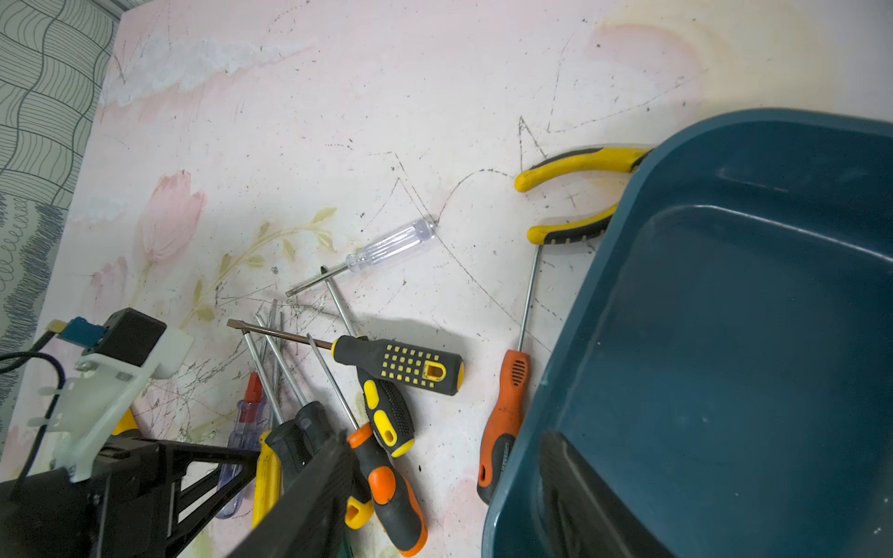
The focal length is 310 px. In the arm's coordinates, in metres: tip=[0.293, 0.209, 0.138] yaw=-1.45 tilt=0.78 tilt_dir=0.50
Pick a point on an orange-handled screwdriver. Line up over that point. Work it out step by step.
Orange-handled screwdriver: at (506, 410)
Where the gripper would land: (501, 407)
Gap right in the image ≈ 0.003 m
Gap up in the image ≈ -0.001 m
Image right, in the arm's axes = (cos(yaw), sin(yaw)) = (cos(-1.45), sin(-1.45)) = (0.121, -0.993)
Image up, in the arm's axes = (-sin(yaw), cos(yaw)) = (0.993, 0.121)
Move = gap right × image right + gap up × image up = 0.003 × (0.121, -0.993) + (-0.001) × (0.993, 0.121) = (-0.001, -0.003) m
Goal = tip + move = (0.293, 0.209) + (-0.001, -0.003) = (0.292, 0.206) m
Length of the move = √((-0.001)² + (-0.003)²) = 0.003 m
Lined up to begin with (within 0.02 m)? 0.003 < 0.02, so yes
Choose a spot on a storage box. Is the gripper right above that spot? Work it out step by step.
Storage box: at (748, 362)
Where the gripper would land: (501, 407)
Gap right in the image ≈ 0.132 m
Gap up in the image ≈ 0.027 m
Image right, in the arm's axes = (cos(yaw), sin(yaw)) = (cos(-1.45), sin(-1.45)) = (0.121, -0.993)
Image up, in the arm's axes = (-sin(yaw), cos(yaw)) = (0.993, 0.121)
Move = gap right × image right + gap up × image up = 0.132 × (0.121, -0.993) + 0.027 × (0.993, 0.121) = (0.043, -0.128) m
Goal = tip + move = (0.293, 0.209) + (0.043, -0.128) = (0.336, 0.081) m
Length of the move = √(0.043² + (-0.128)²) = 0.135 m
Lined up (within 0.02 m)? 0.135 ≥ 0.02, so no
